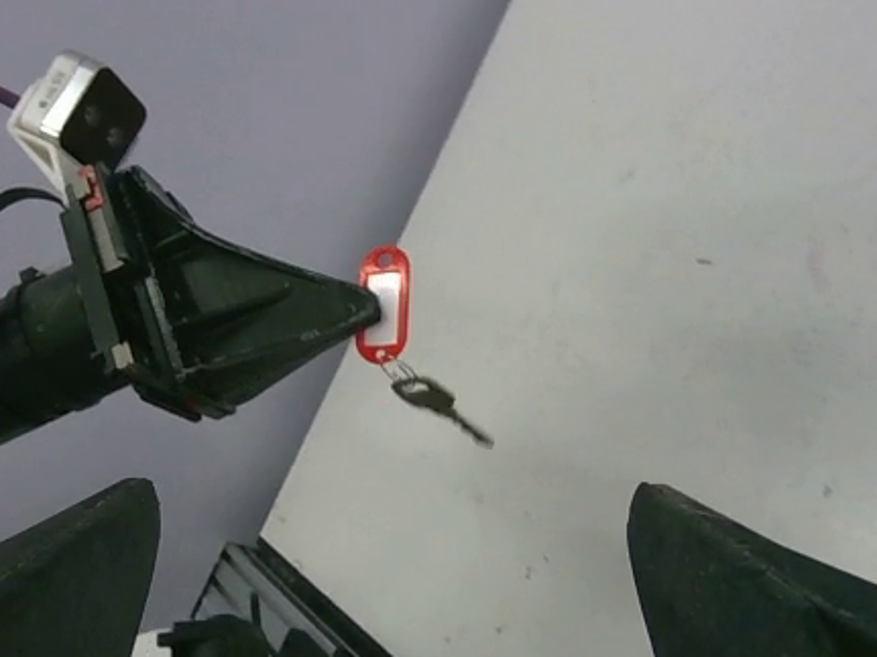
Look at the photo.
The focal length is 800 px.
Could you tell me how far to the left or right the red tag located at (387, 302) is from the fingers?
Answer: left 0.6 centimeters
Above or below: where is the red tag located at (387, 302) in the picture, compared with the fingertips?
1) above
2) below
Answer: 1) above
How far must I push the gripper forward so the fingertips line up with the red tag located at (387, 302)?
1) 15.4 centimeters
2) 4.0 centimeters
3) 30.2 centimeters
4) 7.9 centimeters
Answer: 1) 15.4 centimeters
